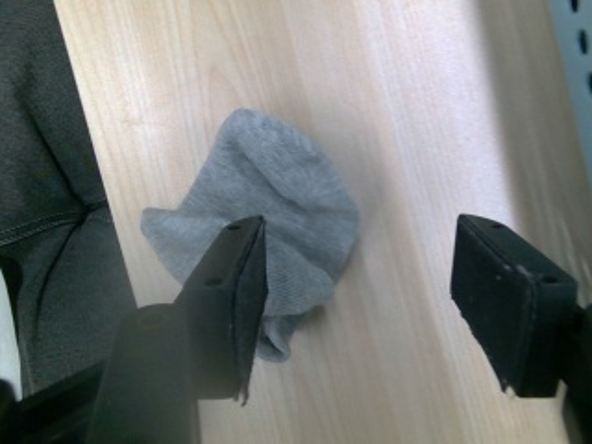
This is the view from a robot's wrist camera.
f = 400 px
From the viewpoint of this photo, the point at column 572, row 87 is 5.8 inches away.
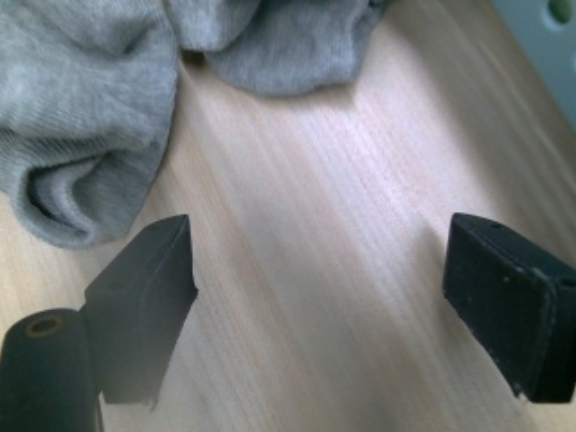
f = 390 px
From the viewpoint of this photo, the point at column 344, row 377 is 4.5 inches away.
